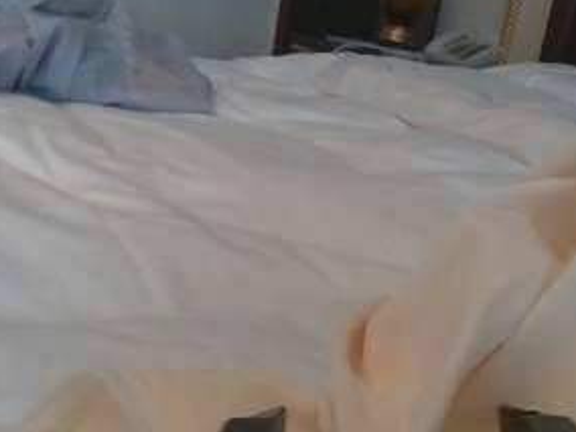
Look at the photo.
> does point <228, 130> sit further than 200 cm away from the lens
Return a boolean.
False
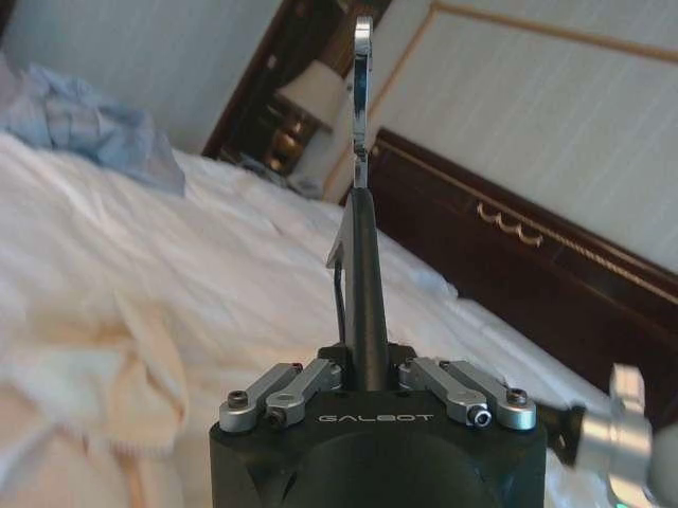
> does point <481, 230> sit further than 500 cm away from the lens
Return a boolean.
False
